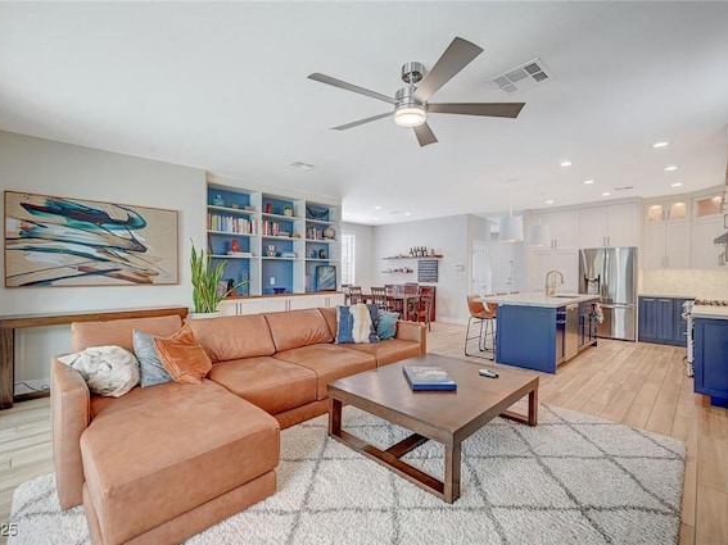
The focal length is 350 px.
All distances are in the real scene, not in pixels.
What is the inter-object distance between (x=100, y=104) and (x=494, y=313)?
5.20 meters

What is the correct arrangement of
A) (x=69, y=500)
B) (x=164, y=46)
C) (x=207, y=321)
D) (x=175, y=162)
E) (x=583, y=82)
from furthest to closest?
1. (x=175, y=162)
2. (x=207, y=321)
3. (x=583, y=82)
4. (x=164, y=46)
5. (x=69, y=500)

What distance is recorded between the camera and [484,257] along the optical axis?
8978 mm

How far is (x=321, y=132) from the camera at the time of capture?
3.39 meters

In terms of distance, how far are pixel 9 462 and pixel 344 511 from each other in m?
2.21

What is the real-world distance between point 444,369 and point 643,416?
1815mm

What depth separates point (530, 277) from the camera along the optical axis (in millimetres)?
7406

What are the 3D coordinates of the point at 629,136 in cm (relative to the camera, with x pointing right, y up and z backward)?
(259, 133, -347)

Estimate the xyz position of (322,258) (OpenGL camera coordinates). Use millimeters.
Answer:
(-773, 265, -6487)

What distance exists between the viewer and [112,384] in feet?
6.87

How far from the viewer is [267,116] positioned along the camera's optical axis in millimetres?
3034

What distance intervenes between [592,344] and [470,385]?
4481mm

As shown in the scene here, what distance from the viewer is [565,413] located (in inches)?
117

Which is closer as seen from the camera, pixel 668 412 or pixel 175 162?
pixel 668 412

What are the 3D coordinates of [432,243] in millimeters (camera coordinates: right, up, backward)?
(1703, 745, -8827)

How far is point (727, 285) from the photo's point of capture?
5.78 m

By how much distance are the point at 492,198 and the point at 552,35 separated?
456cm

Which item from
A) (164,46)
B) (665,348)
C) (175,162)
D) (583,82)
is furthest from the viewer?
(665,348)

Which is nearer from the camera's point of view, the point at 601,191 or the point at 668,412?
the point at 668,412

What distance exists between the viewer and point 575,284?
22.4 ft

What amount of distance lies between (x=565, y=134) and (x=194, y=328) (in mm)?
3821

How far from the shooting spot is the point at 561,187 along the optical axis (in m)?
5.52

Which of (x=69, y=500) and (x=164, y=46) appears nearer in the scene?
(x=69, y=500)
